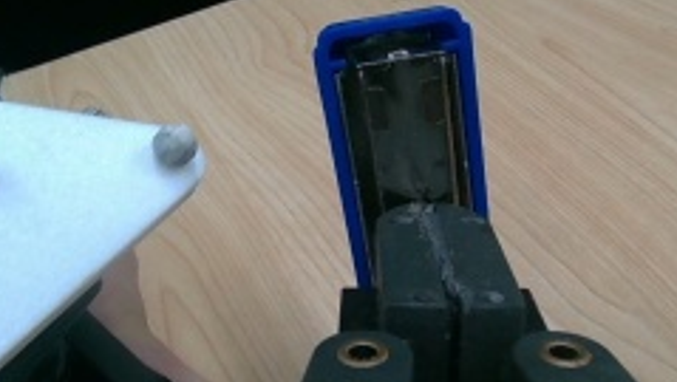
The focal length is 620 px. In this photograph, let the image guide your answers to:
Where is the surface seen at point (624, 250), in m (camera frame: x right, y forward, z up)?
(0.103, 0.214, -0.021)

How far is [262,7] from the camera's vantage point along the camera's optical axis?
39.9cm

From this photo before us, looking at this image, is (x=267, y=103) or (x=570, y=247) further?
(x=267, y=103)

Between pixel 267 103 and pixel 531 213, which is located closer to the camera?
pixel 531 213

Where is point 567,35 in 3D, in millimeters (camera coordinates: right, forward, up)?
(122, 324, 83)

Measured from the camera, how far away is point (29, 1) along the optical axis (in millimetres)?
584

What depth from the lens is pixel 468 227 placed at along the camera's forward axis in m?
0.101

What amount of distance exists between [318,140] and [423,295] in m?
0.211

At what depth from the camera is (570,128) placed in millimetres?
267

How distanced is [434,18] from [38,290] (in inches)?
3.14

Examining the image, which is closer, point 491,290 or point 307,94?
point 491,290

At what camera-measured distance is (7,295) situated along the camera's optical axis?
6.2cm

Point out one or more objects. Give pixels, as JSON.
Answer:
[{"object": "raised cover", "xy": [403, 100]}]

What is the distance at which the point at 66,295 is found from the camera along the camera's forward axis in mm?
66

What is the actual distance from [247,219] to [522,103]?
138 mm

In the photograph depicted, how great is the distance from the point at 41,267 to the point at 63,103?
0.307 metres

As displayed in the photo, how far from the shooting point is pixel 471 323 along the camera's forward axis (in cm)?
7.8

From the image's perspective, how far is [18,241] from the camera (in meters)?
0.066
